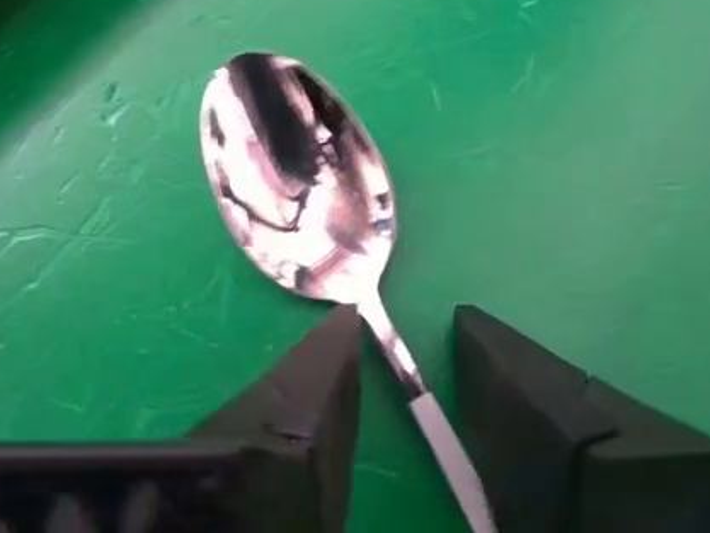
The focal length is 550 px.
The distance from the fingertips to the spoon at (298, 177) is 3.7 cm.
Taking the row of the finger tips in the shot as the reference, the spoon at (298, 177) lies above it.
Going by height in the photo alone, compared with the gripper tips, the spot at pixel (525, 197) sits higher.
